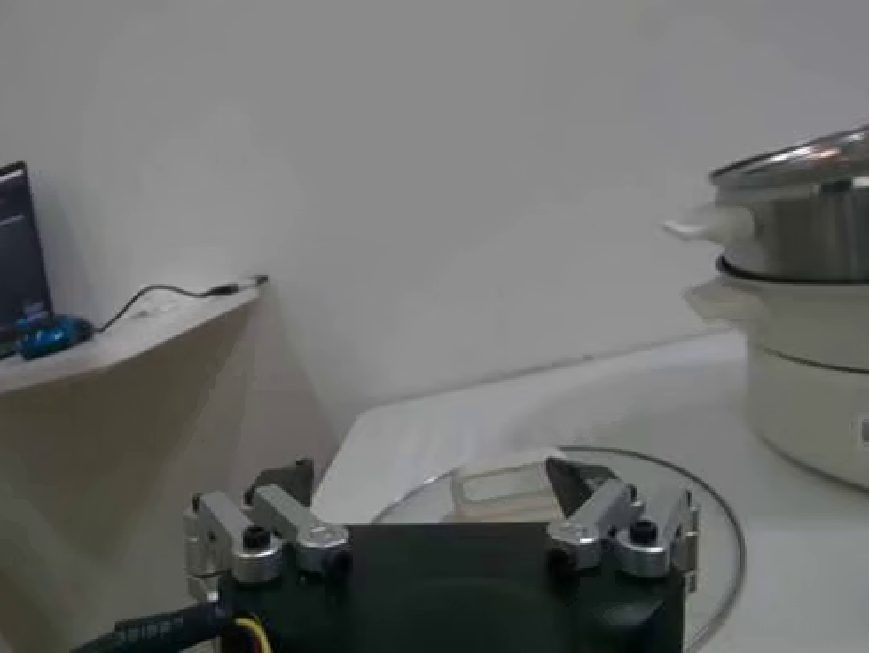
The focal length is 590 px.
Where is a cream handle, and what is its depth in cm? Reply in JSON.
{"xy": [717, 222], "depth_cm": 40.2}
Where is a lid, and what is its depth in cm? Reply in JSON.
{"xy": [495, 490], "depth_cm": 43.2}
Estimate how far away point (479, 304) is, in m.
0.791
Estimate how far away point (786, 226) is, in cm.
36.4
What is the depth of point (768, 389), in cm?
42.4
